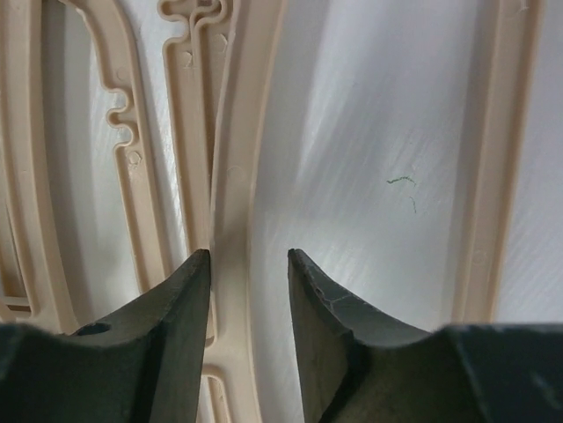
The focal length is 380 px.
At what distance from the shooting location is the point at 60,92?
162 mm

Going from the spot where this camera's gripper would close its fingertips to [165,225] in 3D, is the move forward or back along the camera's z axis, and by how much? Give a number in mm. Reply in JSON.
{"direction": "forward", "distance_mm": 29}

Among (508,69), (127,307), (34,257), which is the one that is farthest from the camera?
(34,257)

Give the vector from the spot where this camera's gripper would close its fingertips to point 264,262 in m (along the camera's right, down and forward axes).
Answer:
(0.005, 0.007, 0.031)

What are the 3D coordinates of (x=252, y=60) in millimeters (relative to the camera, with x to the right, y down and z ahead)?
(-11, -57, 142)

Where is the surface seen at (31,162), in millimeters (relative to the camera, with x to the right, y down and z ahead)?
(-116, -23, 167)

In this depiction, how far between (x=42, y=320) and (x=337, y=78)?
18.6 cm

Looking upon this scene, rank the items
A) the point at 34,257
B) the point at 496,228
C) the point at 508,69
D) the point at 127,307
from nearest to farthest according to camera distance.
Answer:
the point at 127,307 → the point at 508,69 → the point at 496,228 → the point at 34,257

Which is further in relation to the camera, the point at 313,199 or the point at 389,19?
the point at 313,199

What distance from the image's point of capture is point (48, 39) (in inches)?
6.10

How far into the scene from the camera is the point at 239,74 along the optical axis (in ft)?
0.470

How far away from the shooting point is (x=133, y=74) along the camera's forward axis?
15.2cm

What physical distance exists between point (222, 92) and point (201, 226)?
0.061 meters

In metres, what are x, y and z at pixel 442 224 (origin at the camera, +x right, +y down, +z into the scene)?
(0.066, 0.005, 0.161)

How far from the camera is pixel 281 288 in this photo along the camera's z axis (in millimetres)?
184

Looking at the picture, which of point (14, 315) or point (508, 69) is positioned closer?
point (508, 69)

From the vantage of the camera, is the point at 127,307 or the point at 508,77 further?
the point at 508,77

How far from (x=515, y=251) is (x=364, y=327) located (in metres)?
0.115

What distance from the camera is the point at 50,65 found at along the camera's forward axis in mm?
159

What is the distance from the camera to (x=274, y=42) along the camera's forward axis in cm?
14.1

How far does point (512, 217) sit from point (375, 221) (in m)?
0.052

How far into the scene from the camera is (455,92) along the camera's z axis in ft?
0.468

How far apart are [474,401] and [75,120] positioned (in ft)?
0.599

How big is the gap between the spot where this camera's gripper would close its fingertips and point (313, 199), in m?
0.039

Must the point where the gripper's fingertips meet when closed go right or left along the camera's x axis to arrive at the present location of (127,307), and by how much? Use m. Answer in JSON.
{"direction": "left", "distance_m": 0.023}

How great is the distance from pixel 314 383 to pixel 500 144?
11.5 cm

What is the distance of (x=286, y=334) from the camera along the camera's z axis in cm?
19.2
